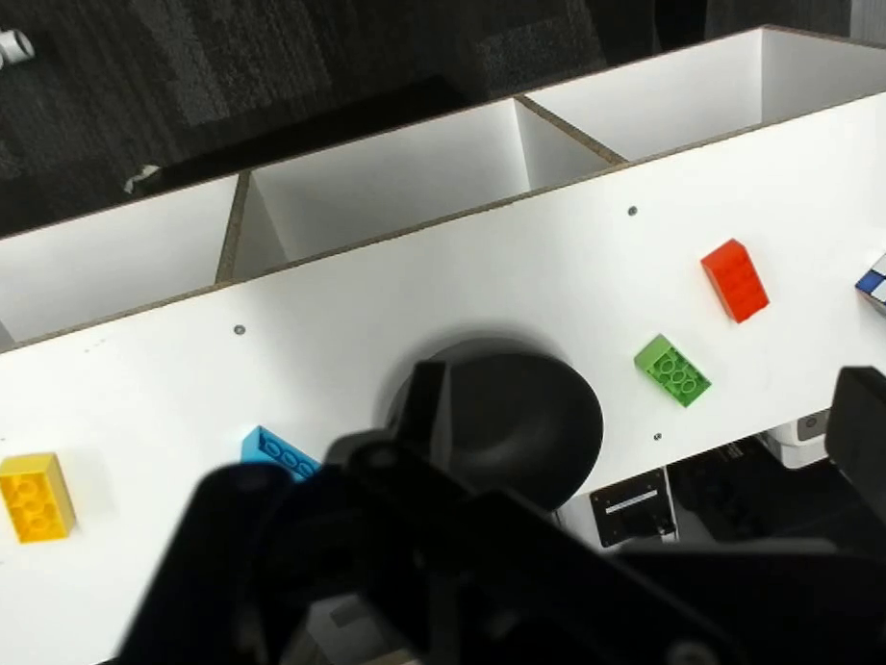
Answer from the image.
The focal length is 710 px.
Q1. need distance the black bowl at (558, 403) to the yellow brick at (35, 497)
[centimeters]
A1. 37.6 centimeters

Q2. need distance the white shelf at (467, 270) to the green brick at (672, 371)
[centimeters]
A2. 21.6 centimeters

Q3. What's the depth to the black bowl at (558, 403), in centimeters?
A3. 54.5 centimeters

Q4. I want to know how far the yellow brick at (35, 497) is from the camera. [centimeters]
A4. 49.0 centimeters

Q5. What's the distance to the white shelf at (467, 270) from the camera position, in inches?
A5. 20.5 inches

